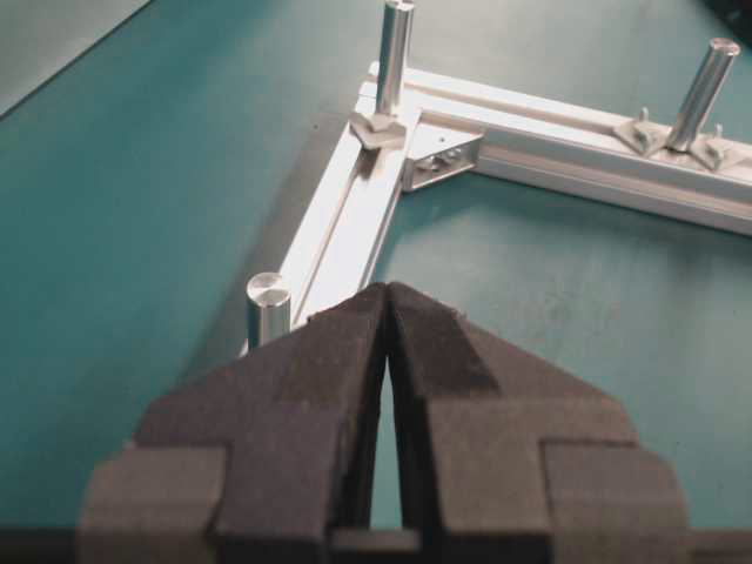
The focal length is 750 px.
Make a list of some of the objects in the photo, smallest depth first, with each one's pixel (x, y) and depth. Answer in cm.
- silver metal rod: [268, 299], 18.8 cm
- silver metal rod: [397, 17], 31.4 cm
- silver metal rod: [699, 100], 32.4 cm
- aluminum profile frame: [565, 148], 34.9 cm

